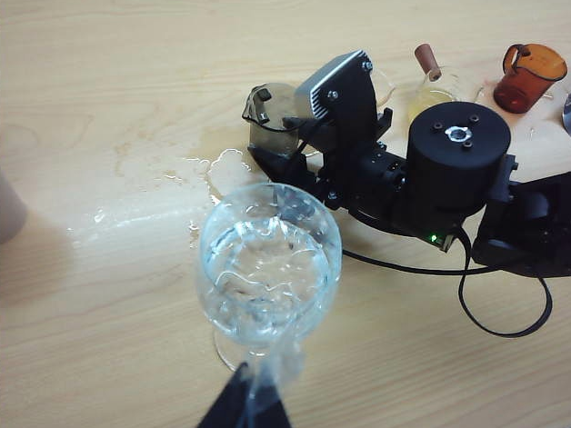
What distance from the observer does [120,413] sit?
0.327m

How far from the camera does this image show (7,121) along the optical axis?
0.440 metres

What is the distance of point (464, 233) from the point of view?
1.047 feet

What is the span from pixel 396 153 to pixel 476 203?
0.674 ft

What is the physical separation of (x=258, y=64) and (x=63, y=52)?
0.228m

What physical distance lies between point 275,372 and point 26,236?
0.847ft

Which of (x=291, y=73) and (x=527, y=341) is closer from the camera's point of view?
(x=527, y=341)

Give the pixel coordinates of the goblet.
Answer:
(266, 268)

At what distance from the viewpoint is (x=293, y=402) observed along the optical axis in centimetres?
34.1

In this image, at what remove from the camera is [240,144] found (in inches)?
17.88

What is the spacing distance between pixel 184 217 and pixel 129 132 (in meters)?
0.120

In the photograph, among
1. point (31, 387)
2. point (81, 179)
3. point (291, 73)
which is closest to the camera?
point (31, 387)

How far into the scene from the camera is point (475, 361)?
0.369m

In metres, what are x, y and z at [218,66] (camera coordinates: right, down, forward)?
(-0.081, -0.178, 0.502)

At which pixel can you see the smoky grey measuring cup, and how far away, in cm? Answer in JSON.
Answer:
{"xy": [271, 123], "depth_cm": 38.6}

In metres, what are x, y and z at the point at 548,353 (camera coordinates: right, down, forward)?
(0.243, 0.129, 0.378)

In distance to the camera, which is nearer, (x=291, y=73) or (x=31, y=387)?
(x=31, y=387)

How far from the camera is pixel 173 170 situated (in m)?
0.431

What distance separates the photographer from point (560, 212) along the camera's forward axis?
0.861 feet
